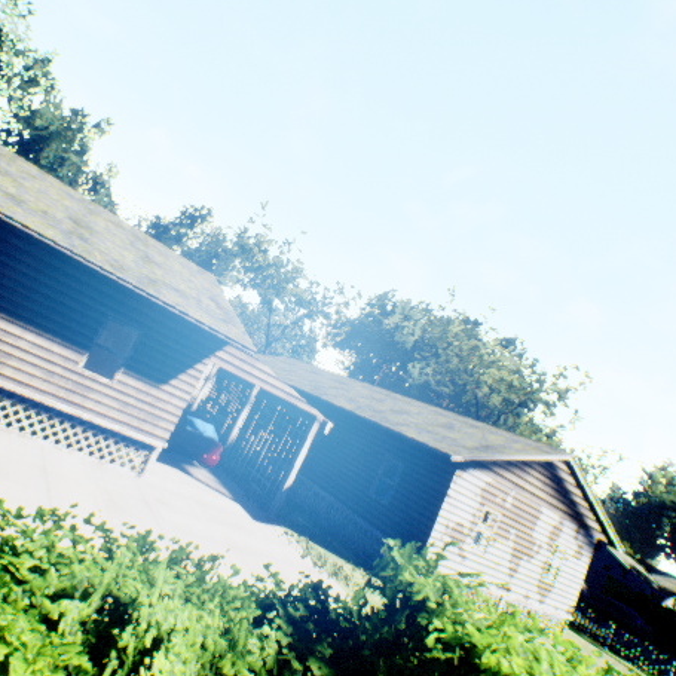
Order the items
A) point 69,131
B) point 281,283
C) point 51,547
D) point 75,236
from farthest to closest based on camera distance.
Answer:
1. point 69,131
2. point 281,283
3. point 75,236
4. point 51,547

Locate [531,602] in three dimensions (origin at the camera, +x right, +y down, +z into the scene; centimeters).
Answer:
(725, 1002, 1986)

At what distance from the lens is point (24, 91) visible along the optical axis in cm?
6694

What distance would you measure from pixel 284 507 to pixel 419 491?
5394 mm

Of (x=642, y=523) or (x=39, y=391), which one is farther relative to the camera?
(x=642, y=523)

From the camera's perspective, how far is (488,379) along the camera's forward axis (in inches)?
2729

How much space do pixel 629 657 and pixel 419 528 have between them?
1604 cm

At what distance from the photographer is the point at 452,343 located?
73604 millimetres

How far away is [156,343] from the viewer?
1270cm

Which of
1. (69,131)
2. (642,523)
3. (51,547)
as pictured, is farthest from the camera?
(642,523)

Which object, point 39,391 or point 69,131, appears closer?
point 39,391

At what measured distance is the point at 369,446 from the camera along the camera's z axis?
1973 centimetres

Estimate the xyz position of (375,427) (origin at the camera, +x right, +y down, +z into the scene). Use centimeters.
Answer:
(142, 357, 1999)

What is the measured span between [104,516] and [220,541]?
123 inches

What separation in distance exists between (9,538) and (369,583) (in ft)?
9.26

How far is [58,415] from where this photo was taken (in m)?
11.6

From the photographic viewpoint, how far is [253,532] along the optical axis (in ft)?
44.9

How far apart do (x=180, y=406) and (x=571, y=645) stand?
1111cm

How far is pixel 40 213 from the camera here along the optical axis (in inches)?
423

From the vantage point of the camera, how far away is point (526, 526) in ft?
63.3

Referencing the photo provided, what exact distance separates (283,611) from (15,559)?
189 centimetres

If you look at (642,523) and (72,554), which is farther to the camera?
(642,523)

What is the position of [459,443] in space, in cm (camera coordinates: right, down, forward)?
(410, 356, 1721)
